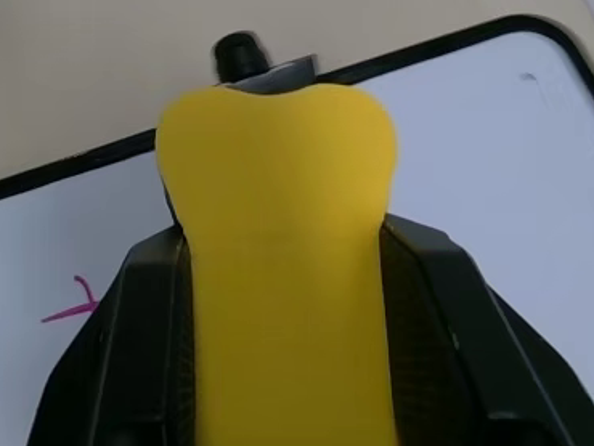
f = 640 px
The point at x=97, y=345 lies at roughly 68 mm from the camera.
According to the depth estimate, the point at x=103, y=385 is 63 mm from the camera.
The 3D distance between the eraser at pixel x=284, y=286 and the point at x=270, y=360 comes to 10 mm.
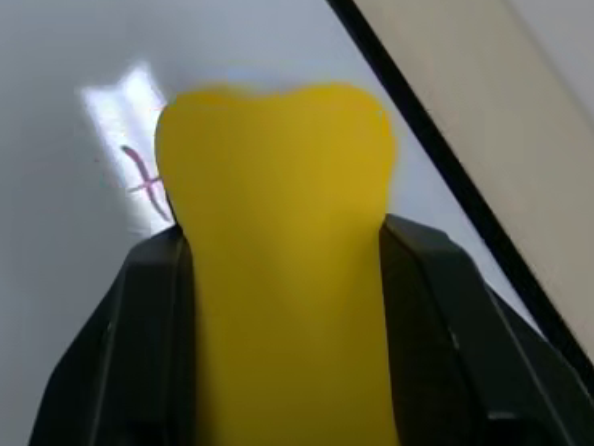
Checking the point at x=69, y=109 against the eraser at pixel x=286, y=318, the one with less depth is the eraser at pixel x=286, y=318.
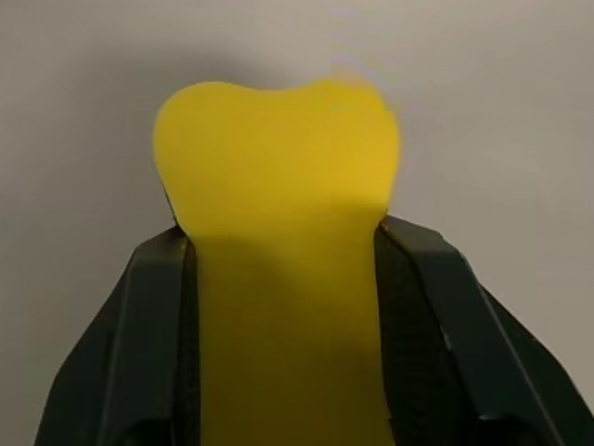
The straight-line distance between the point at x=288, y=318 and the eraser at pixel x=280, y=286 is 5 mm.
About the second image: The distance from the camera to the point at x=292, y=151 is 95 mm.
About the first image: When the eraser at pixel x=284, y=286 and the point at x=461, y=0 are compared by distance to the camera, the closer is the eraser at pixel x=284, y=286.
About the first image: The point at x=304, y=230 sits 93 mm from the camera.
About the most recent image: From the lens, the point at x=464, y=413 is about 66 mm away.
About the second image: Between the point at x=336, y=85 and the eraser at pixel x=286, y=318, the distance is 36 mm.
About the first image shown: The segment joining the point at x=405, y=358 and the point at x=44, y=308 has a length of 79 mm.
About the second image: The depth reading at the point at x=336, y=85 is 98 mm.
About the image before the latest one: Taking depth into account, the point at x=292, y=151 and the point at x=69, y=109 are 48 mm apart.
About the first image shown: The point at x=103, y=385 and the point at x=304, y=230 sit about 39 mm from each other.
